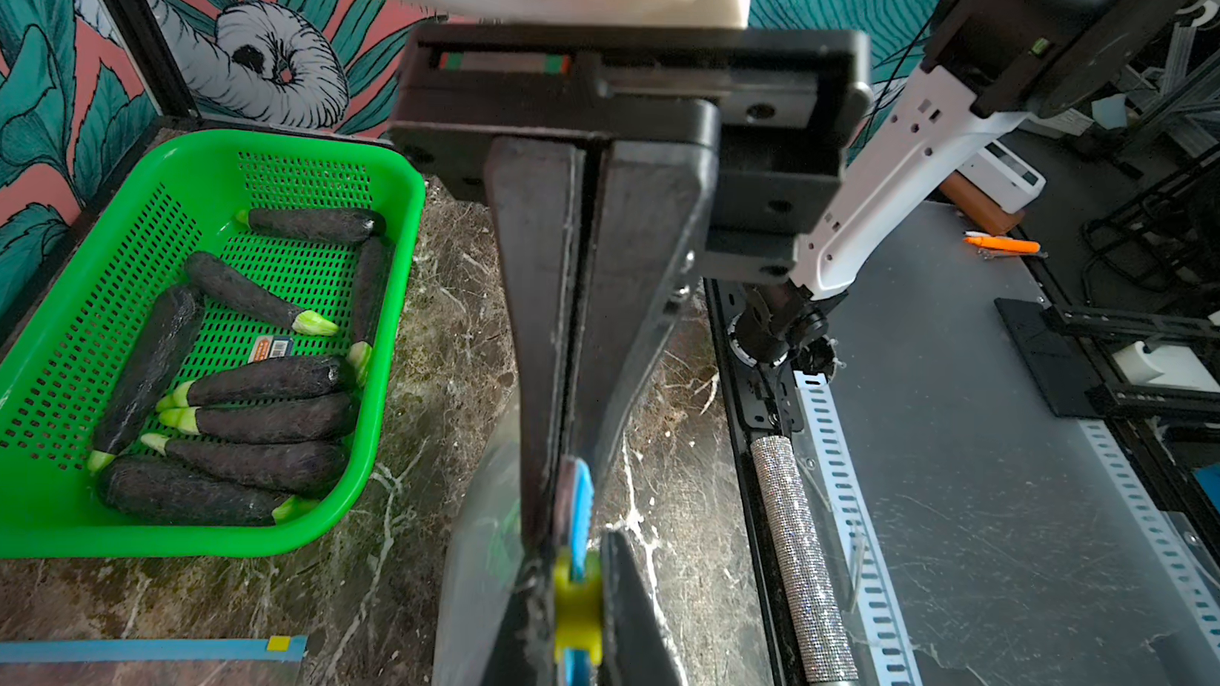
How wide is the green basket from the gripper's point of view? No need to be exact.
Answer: 275 mm, roughly.
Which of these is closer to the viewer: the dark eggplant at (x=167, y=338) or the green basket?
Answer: The green basket sits closer.
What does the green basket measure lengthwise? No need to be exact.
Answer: I'd say 387 mm.
